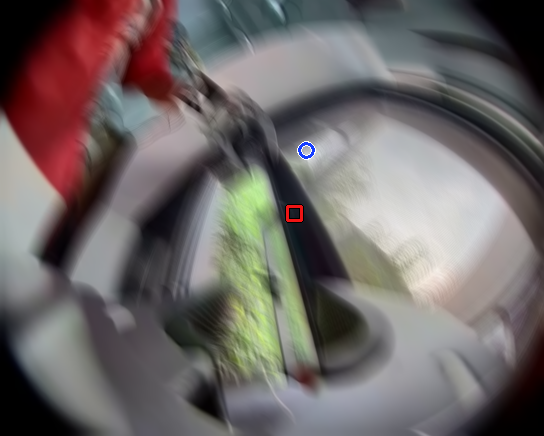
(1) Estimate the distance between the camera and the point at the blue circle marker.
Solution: 47.1 centimetres
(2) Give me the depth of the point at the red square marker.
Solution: 12.3 centimetres
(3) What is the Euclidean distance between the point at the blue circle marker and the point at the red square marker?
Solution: 45.2 centimetres
